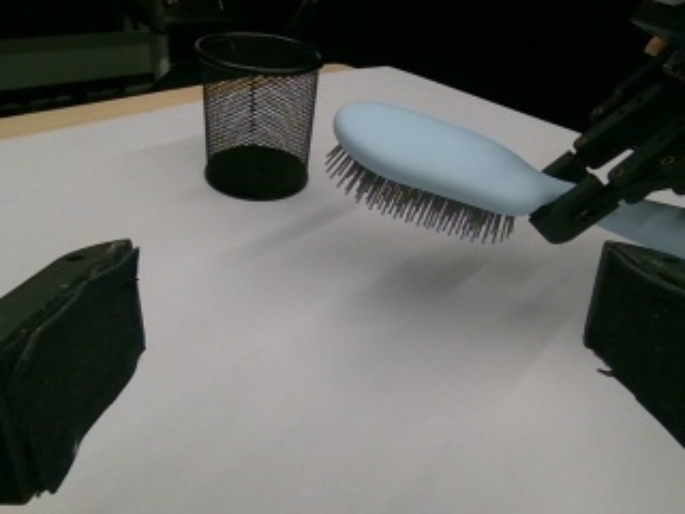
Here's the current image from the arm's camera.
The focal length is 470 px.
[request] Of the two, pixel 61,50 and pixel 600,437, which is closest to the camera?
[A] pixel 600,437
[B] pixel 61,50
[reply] A
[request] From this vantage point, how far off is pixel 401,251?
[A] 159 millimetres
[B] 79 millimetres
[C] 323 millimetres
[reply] C
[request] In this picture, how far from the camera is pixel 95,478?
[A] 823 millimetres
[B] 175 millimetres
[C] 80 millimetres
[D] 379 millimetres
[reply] B
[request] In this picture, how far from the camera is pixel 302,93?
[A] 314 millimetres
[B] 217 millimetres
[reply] A
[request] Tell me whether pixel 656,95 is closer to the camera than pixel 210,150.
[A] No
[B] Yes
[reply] B
